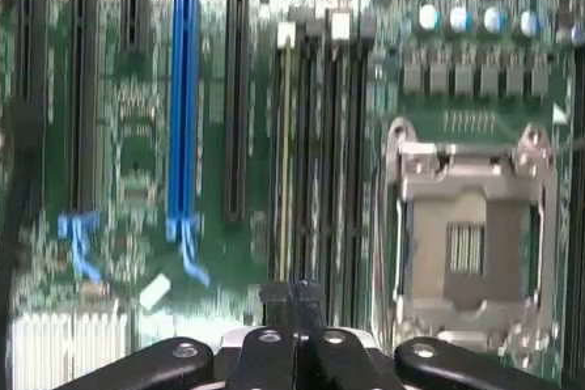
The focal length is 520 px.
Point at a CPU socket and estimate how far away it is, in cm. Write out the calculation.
Pixel: (470, 242)
Edge pixels: (395, 243), (555, 243)
Apparent size = 555 - 395 = 160 px
True size ≈ 6.7 cm
Depth = focal length × true size / apparent size = 520 × 6.7 / 160 = 21.8 cm
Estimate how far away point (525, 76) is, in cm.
21.0
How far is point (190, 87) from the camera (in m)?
0.202
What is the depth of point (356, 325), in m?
0.211
